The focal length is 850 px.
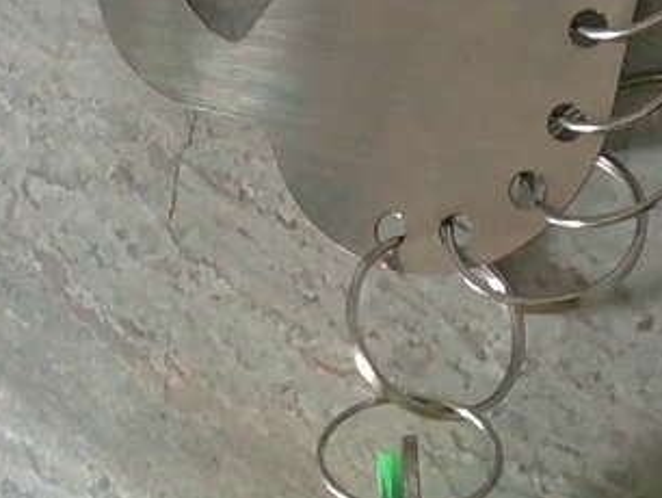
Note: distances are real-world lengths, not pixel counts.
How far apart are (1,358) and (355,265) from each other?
6.3 centimetres

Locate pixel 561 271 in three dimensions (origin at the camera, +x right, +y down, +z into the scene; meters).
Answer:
(0.028, 0.003, 0.101)

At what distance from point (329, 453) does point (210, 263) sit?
0.103 ft

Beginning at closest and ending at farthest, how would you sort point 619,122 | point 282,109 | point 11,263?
point 619,122
point 282,109
point 11,263

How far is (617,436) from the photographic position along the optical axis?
0.327 ft

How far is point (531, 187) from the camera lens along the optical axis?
102 mm

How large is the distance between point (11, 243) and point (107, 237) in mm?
18

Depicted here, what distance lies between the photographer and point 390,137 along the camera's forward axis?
0.109 meters

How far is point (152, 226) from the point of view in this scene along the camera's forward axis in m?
0.125

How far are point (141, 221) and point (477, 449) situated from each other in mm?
58

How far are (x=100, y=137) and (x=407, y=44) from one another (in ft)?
0.162

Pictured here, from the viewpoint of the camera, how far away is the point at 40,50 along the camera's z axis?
5.18 inches

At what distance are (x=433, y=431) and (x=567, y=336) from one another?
0.071 feet

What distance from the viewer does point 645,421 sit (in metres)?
0.098

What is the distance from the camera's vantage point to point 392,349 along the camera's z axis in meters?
0.111

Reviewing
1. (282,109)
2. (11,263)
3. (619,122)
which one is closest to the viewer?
(619,122)

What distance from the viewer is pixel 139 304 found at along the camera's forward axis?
127mm

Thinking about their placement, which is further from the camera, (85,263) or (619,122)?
(85,263)

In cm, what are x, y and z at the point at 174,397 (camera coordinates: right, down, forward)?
(-2.3, 2.2, 12.5)

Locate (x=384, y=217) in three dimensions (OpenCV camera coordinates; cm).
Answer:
(0.7, -0.4, 11.0)

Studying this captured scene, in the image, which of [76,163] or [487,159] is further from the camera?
[76,163]

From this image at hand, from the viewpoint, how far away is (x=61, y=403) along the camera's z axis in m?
0.134

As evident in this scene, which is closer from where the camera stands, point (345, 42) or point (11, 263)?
point (345, 42)
